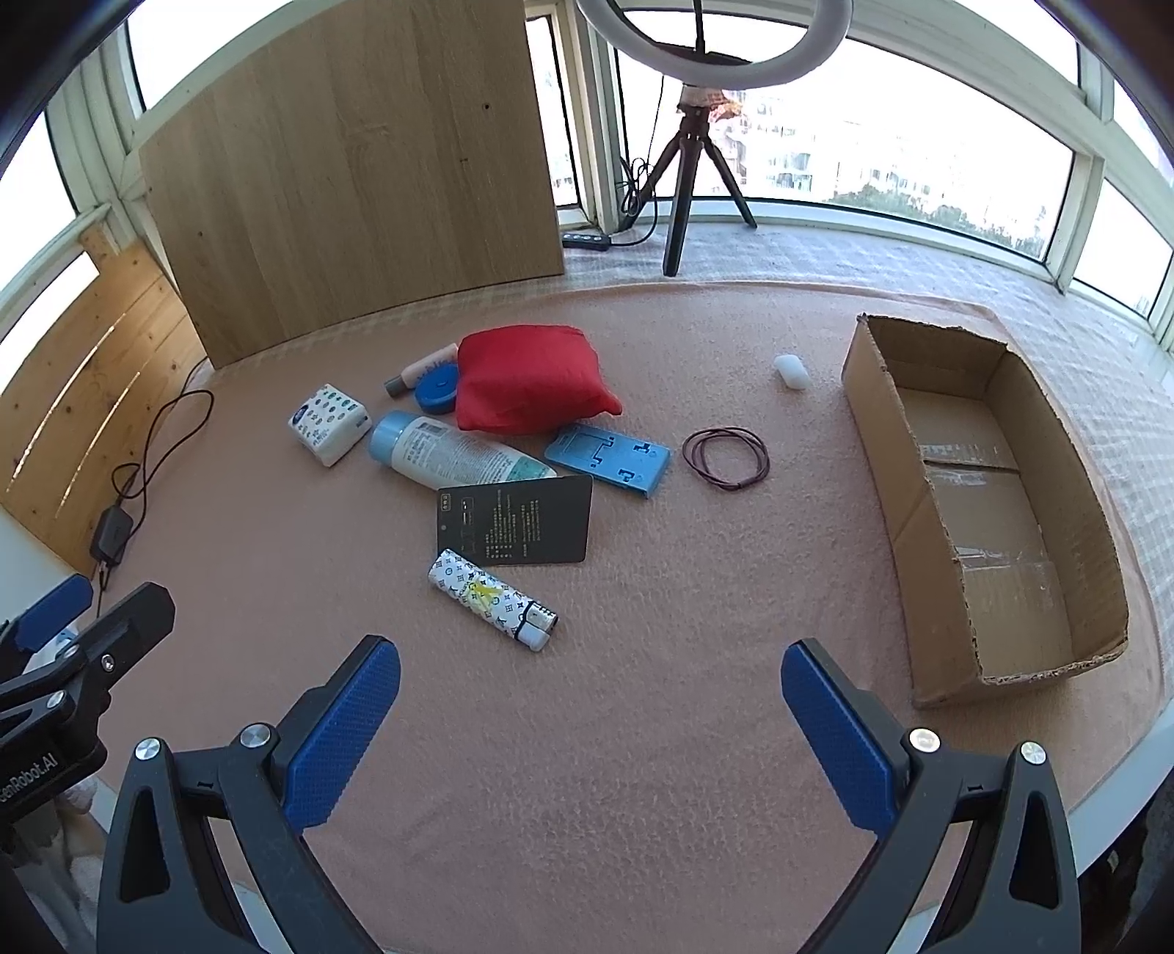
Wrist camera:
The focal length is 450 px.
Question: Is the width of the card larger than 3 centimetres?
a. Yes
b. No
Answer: a

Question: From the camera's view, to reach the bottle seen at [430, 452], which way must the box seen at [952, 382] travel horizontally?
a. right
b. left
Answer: b

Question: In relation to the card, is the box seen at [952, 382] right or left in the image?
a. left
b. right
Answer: b

